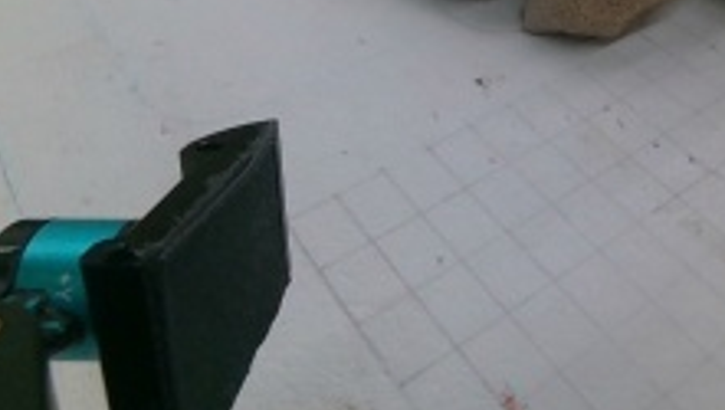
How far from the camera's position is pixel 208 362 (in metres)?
0.082

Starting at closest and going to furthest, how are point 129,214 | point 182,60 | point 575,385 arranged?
point 575,385 < point 129,214 < point 182,60

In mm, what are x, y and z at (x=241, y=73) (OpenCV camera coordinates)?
(-49, -55, 302)

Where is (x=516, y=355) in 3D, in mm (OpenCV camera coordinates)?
(46, 45, 212)

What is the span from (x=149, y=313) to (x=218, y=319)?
0.50 inches

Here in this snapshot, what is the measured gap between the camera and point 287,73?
300 millimetres

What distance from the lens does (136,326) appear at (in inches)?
2.88

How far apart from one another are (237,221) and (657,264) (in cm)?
17.8

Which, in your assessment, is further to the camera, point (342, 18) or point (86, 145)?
point (342, 18)

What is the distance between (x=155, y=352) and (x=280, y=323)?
15.4 cm

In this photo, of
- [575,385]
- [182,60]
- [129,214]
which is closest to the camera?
[575,385]

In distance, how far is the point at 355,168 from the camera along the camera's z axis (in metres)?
0.264

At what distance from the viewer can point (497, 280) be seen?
0.750 ft

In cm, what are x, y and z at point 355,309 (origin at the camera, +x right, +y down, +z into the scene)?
(-0.1, 3.2, 22.6)

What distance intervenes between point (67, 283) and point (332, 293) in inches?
5.99

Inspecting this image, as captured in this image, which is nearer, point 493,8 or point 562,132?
point 562,132

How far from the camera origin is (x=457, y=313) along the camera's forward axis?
22.3 centimetres

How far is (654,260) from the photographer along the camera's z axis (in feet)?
0.747

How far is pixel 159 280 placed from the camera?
72mm

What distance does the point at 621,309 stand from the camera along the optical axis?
0.218 meters

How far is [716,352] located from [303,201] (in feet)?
0.469

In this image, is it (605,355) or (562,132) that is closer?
(605,355)

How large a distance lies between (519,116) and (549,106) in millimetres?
13
